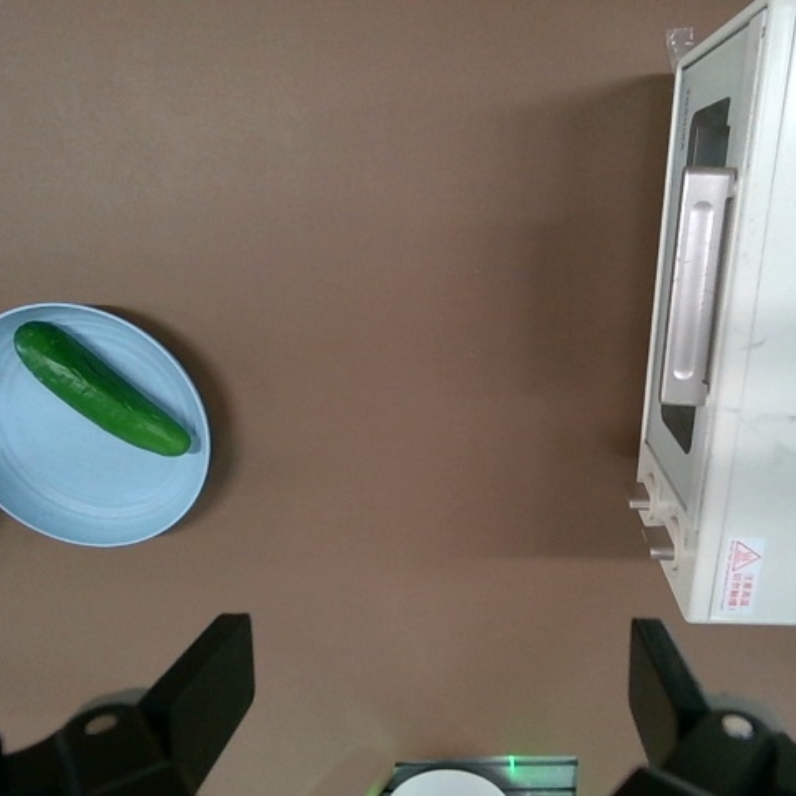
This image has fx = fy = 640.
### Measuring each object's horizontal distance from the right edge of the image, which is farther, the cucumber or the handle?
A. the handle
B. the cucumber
B.

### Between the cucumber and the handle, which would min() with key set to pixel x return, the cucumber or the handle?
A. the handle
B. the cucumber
B.

